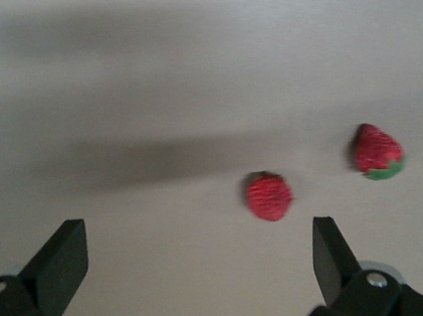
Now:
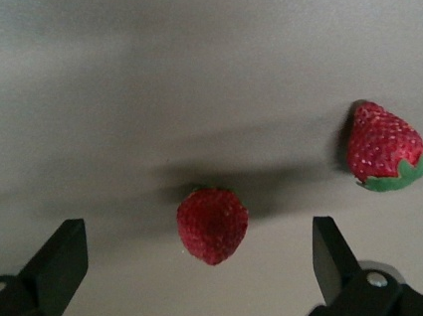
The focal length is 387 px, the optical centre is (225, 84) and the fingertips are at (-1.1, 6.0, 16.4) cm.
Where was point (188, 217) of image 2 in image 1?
[258, 190]
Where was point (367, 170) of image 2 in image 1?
[369, 165]
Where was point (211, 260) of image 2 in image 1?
[272, 218]
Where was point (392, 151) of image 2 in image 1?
[384, 153]
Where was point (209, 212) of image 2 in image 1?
[272, 188]
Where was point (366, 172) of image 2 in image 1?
[368, 166]
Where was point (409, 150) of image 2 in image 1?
[395, 153]
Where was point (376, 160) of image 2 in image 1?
[373, 159]
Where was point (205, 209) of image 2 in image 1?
[269, 186]
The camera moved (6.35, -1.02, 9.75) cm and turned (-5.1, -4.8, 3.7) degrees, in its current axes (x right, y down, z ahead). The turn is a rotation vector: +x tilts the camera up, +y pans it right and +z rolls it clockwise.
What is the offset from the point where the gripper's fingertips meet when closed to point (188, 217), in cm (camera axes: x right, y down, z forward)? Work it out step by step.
Match in image 1: (258, 190)
Lens distortion: small
Corrected for the turn = (258, 190) rotated by (5.1, 4.8, -3.7) degrees = (296, 151)
Parallax in x = 296 − 188 = 108 px
Pixels from centre = 296 − 225 = 71 px
Depth = (focal length × move right − pixels from centre × move ahead) / parallax = (387 × 6.35 − 71 × 9.75) / 108 = (2457.45 − 692.25) / 108 = 1765.2 / 108 = 16.3 cm
Right of the camera = (x − centre x) × depth / focal length = (188 − 225) × 16.3 / 387 = -1.6 cm
Down from the camera = (y − centre y) × depth / focal length = (217 − 84) × 16.3 / 387 = 5.6 cm
From the fingertips = (right, down, depth) − fingertips = (-1.6, 5.6, 16.3) − (-1.1, 6.0, 16.4) = (-0.5, -0.4, -0.1) cm
Between the fingers? yes
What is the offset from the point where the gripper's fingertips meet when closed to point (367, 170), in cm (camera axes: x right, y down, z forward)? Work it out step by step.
Match in image 1: (369, 165)
Lens distortion: small
Corrected for the turn = (369, 165) rotated by (5.1, 4.8, -3.7) degrees = (409, 121)
Parallax in y = 121 − 170 = -49 px
Pixels from centre = 121 − 84 = 37 px
Depth = (focal length × move down − pixels from centre × move ahead) / parallax = (387 × (-1.02) − 37 × 9.75) / (-49) = (-394.74 − 360.75) / (-49) = -755.49 / (-49) = 15.4 cm
Right of the camera = (x − centre x) × depth / focal length = (367 − 225) × 15.4 / 387 = 5.7 cm
Down from the camera = (y − centre y) × depth / focal length = (170 − 84) × 15.4 / 387 = 3.4 cm
From the fingertips = (right, down, depth) − fingertips = (5.7, 3.4, 15.4) − (-1.1, 6.0, 16.4) = (6.8, -2.6, -1.0) cm
Between the fingers? no
